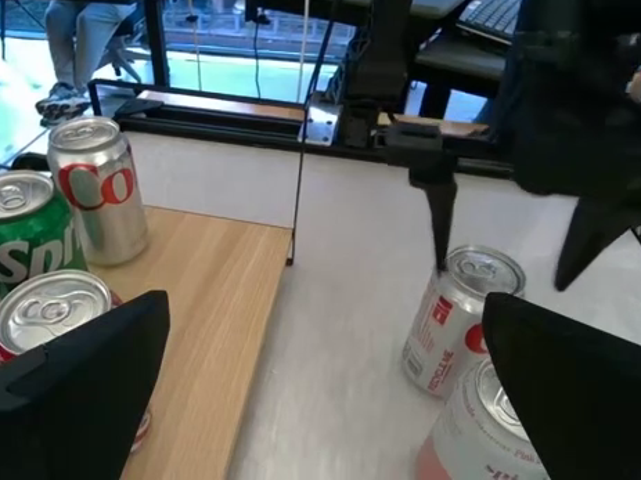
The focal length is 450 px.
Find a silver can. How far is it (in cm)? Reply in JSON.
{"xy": [446, 347], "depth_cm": 33.0}
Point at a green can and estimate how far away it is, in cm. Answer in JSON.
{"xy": [18, 215], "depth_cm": 27.0}
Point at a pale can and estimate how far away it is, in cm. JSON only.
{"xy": [64, 298], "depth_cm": 21.9}
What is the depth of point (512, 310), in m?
0.09
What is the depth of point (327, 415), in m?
0.35
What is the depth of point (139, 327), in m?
0.09
